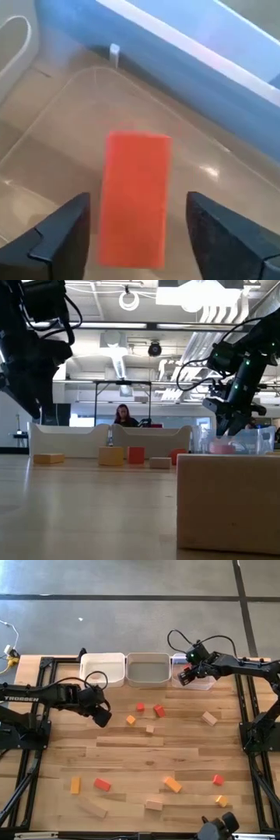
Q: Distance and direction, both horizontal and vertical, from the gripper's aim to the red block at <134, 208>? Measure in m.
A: left by 0.003, down by 0.001
